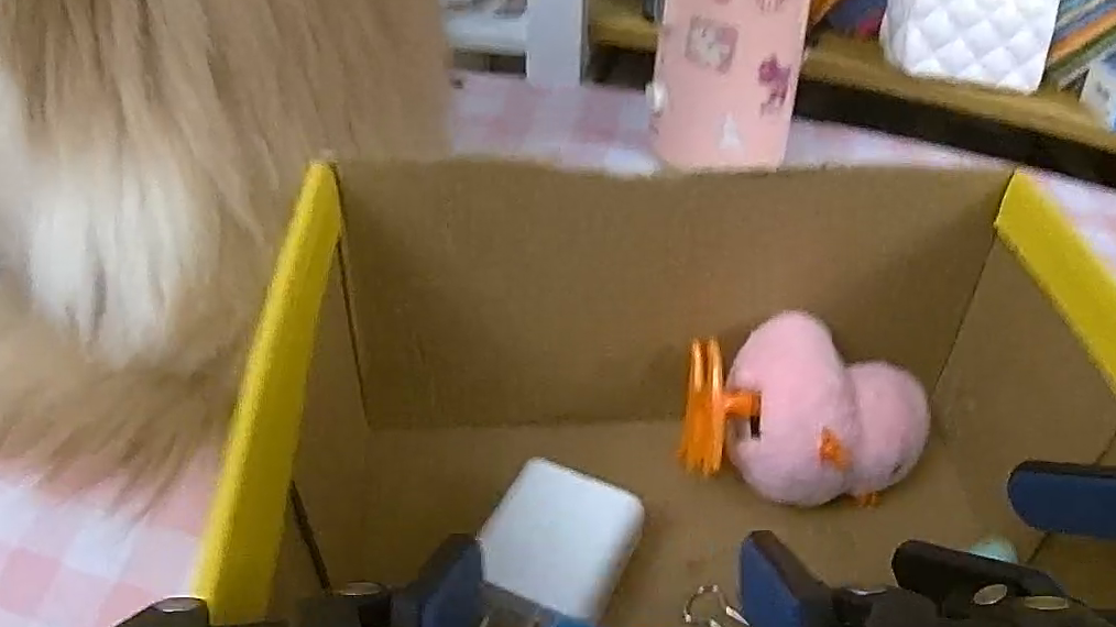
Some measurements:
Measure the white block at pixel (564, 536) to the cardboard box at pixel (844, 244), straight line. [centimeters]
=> 14 cm.
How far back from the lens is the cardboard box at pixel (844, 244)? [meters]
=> 0.28 m.
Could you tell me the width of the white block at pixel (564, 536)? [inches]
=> 2 in.
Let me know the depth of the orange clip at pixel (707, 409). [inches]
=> 11 in.
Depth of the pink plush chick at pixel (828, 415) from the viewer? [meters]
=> 0.27 m.
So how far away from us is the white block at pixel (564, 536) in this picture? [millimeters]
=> 253 mm.
